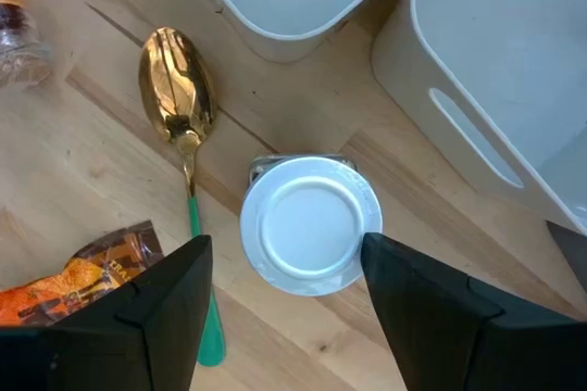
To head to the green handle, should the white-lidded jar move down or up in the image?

Down

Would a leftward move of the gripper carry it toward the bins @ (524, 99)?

No

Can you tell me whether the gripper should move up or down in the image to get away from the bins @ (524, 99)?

Down

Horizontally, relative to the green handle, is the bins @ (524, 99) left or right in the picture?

Right

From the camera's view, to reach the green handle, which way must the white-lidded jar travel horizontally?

Left

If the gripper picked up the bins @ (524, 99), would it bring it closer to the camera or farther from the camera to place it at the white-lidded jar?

Closer

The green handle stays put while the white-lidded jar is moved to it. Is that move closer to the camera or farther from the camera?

Farther

